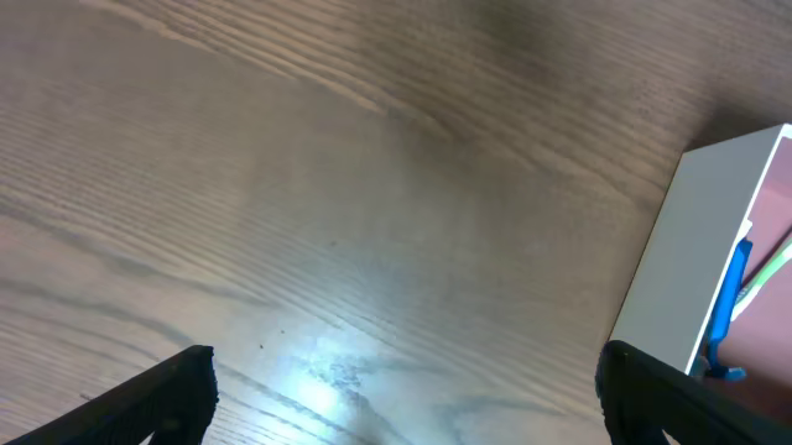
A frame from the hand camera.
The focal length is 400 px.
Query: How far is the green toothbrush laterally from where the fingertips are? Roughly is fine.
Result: Right: 31 cm.
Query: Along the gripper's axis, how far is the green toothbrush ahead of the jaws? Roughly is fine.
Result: 21 cm.
